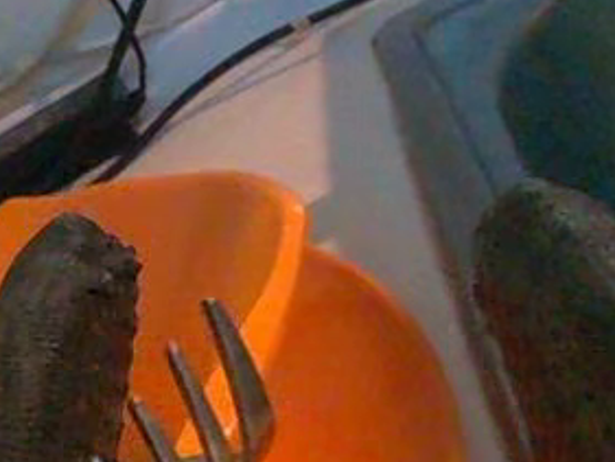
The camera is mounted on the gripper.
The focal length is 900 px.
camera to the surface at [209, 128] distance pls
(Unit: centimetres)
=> 44.6 centimetres
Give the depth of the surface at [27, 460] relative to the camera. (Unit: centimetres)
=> 6.5 centimetres
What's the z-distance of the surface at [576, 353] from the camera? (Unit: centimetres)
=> 8.0 centimetres
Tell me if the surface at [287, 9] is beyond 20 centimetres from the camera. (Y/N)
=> Y
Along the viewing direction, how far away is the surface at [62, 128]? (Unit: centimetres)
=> 46.8 centimetres
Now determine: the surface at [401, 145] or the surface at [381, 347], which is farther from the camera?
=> the surface at [401, 145]
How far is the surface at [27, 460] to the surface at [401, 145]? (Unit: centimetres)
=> 28.1 centimetres
